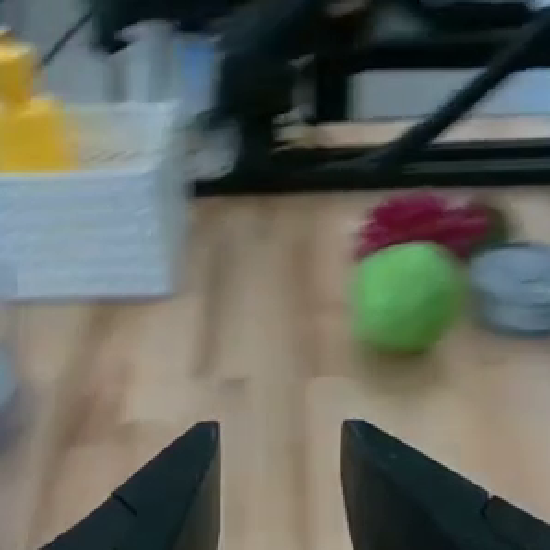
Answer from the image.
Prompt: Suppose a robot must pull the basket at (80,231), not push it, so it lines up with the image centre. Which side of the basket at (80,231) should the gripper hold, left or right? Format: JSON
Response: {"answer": "right"}

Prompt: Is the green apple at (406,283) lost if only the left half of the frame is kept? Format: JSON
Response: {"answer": "yes"}

